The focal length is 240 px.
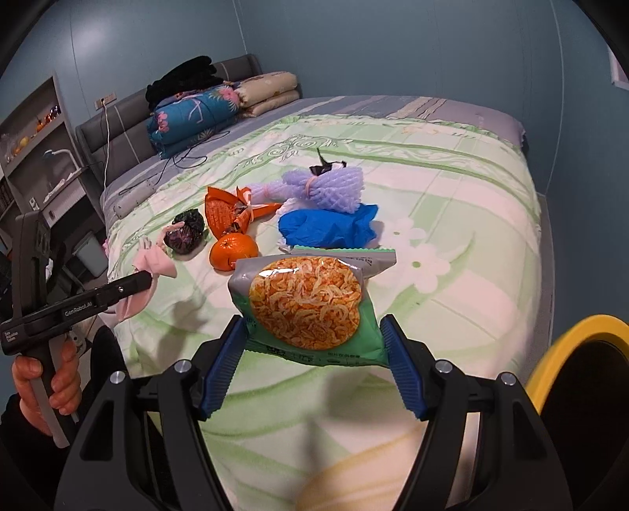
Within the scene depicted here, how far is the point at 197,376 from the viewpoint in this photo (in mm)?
70

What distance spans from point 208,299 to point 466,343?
28.1 cm

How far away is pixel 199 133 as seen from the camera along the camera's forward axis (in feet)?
4.293

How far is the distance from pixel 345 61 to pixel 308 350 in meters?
1.988

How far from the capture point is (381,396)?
0.155m

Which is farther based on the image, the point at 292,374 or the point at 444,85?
the point at 444,85

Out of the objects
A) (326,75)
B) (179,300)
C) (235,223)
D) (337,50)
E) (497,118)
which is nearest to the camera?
(179,300)

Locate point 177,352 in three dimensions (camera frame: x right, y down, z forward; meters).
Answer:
(-0.151, 0.107, 0.220)

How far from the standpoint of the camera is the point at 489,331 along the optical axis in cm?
16.7

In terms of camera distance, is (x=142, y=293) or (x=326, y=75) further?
(x=326, y=75)

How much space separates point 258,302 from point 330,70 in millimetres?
2060

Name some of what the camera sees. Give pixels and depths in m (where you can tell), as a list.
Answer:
- yellow-rimmed bin [572,333]
- snack packet [311,305]: 0.095 m

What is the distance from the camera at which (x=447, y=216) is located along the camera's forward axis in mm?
280

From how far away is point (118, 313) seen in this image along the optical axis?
177 mm

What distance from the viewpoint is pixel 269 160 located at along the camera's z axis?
0.603m

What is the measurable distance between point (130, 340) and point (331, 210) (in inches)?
12.99

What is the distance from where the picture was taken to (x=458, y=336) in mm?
171

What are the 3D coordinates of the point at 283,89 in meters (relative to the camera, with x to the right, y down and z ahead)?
(-0.256, -1.362, 1.632)
